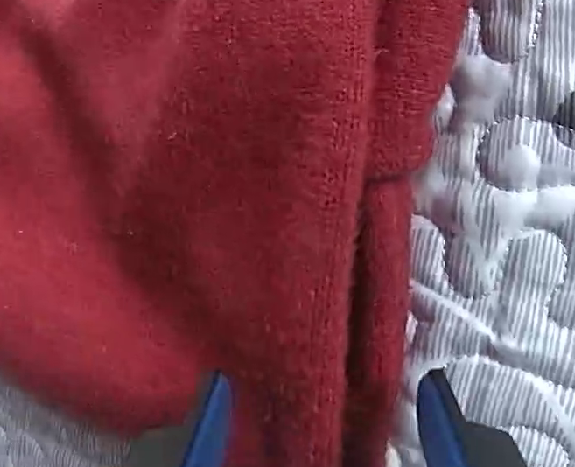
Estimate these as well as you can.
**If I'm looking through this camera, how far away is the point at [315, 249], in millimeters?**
122 mm

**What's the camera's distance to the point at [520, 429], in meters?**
0.121 m

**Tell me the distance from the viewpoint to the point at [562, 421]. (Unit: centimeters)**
11.7 cm

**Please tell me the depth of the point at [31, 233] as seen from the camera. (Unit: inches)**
7.3 in

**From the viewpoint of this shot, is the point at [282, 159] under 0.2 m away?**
yes

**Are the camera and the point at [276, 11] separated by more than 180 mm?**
no

